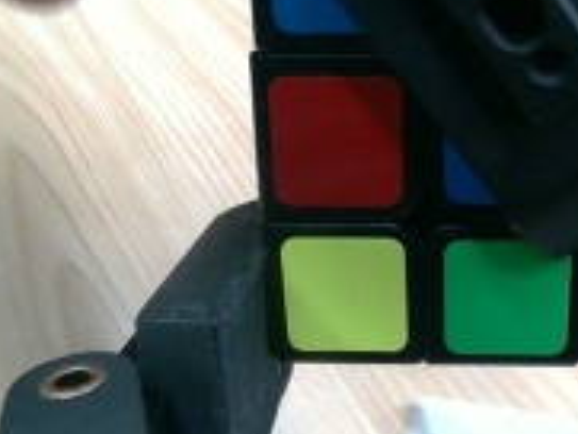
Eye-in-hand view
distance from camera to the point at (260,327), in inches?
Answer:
~3.3 inches
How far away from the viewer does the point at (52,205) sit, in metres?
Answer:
~0.222 metres
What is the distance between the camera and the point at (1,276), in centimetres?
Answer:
~19.9 centimetres
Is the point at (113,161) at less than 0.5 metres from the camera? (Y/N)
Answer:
Y
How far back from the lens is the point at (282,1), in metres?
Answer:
~0.074 metres
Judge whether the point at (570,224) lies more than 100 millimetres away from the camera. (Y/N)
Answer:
N
